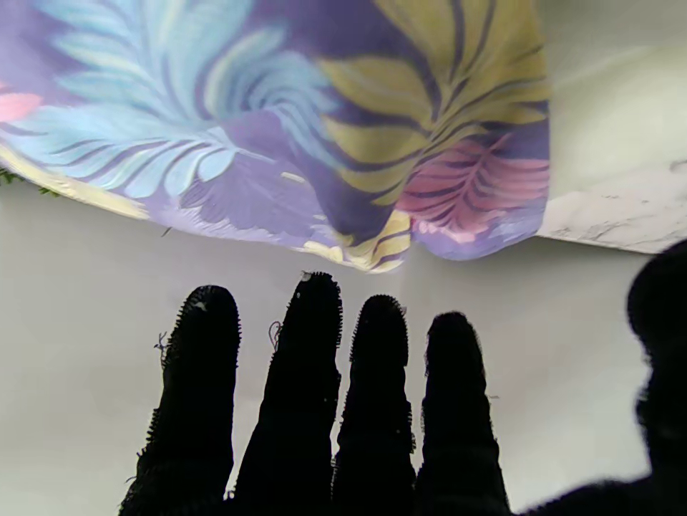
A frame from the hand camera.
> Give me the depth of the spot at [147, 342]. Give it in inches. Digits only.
16.3
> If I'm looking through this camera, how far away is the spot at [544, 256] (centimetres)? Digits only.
53.9
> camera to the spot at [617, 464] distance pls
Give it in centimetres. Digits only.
51.7
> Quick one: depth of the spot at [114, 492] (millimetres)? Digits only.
364
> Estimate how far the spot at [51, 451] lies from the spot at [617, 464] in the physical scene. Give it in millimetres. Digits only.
676
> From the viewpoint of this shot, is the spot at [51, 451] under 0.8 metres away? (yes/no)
Yes.
